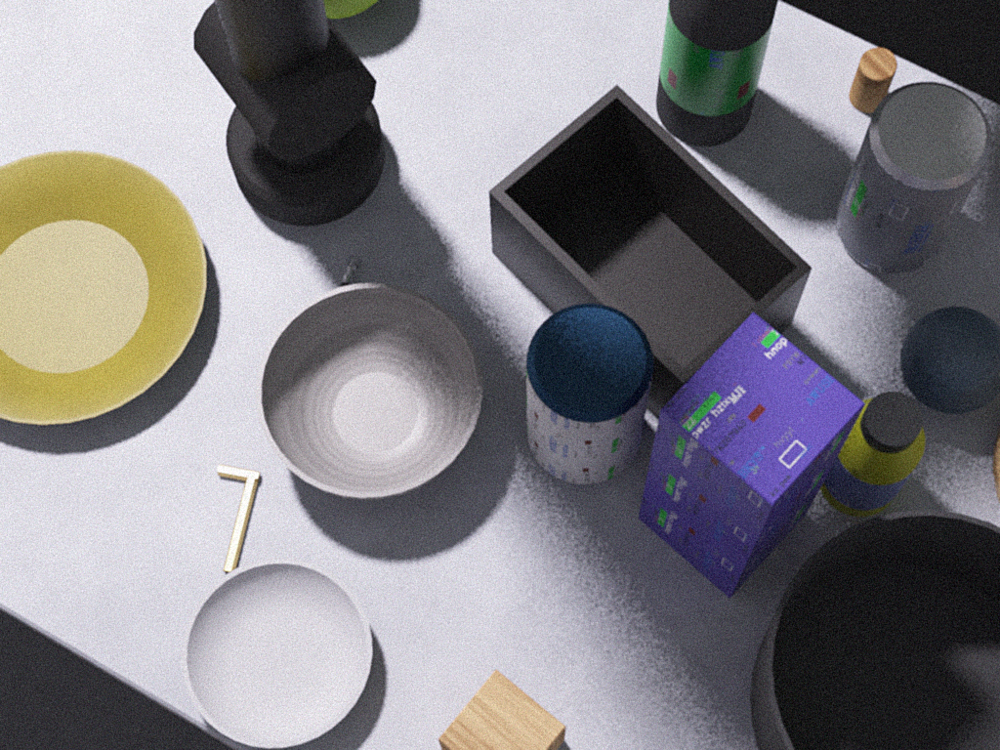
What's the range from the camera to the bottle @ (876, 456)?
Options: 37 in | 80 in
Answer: 37 in
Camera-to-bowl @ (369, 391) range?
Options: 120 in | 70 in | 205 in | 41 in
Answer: 41 in
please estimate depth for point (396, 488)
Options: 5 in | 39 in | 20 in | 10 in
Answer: 39 in
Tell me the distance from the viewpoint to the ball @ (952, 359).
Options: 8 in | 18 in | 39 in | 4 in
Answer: 39 in
